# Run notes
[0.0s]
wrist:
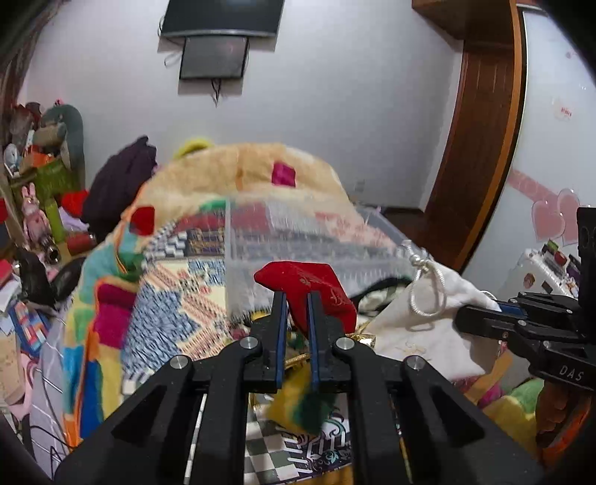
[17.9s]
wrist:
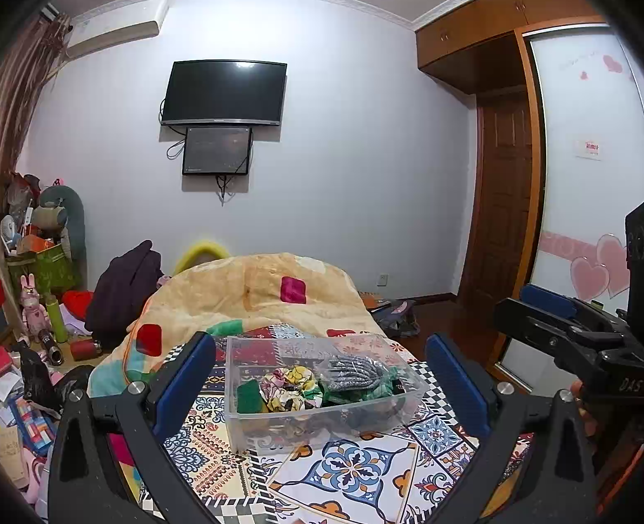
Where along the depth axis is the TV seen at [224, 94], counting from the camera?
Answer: Approximately 1.157 metres
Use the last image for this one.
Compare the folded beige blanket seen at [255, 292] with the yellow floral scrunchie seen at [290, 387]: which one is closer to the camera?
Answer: The yellow floral scrunchie
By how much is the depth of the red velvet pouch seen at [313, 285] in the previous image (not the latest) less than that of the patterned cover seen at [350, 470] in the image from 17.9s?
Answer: 0.100 metres
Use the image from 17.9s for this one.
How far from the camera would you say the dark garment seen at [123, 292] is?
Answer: Approximately 0.623 metres
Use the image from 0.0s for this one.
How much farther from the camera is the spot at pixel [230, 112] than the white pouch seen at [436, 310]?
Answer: Approximately 1.126 metres
